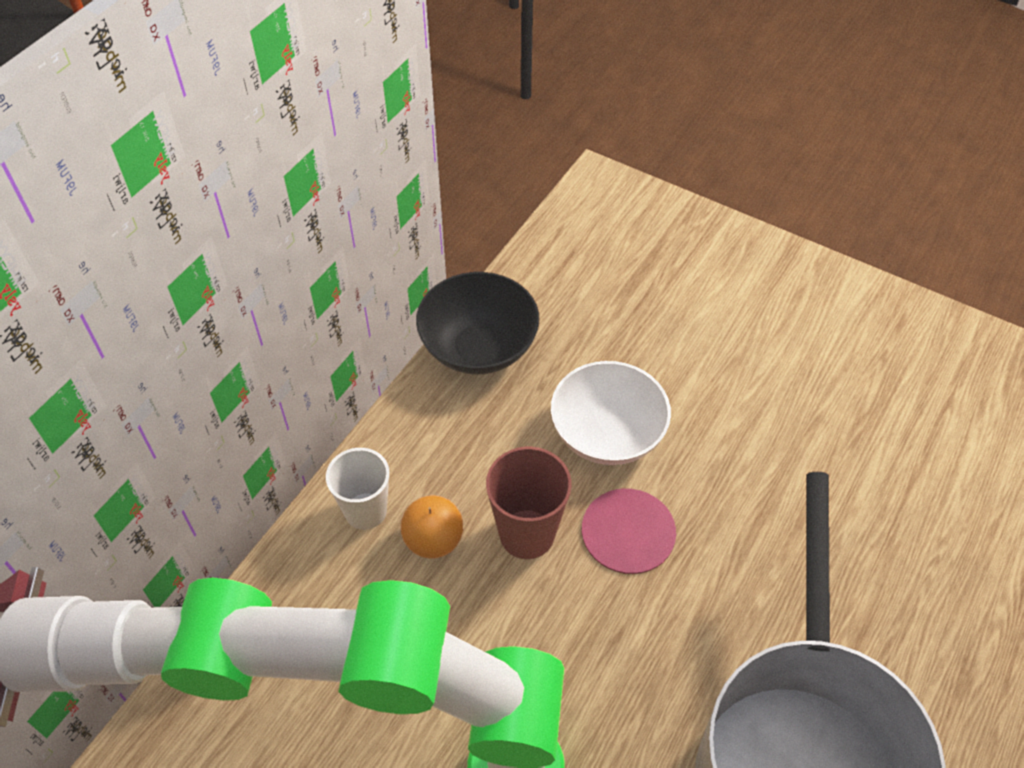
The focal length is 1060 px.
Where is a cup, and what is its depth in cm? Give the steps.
Location: (360, 482)
Edge pixels: (357, 448), (357, 528)
Size in the image = 528 - 448 = 80 px
Actual size ≈ 8.8 cm
Distance from the camera = focal length · actual size / size in the image = 1060 · 8.8 / 80 = 116.6 cm
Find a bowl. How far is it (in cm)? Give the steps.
Location: (610, 412)
Edge pixels: (570, 372), (650, 451)
Size in the image = √((650 - 570)² + (451 - 372)²) = 112 px
Actual size ≈ 13.0 cm
Distance from the camera = focal length · actual size / size in the image = 1060 · 13.0 / 112 = 123.0 cm
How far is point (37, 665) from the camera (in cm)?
84.4
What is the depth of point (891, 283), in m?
1.372
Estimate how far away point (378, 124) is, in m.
1.530
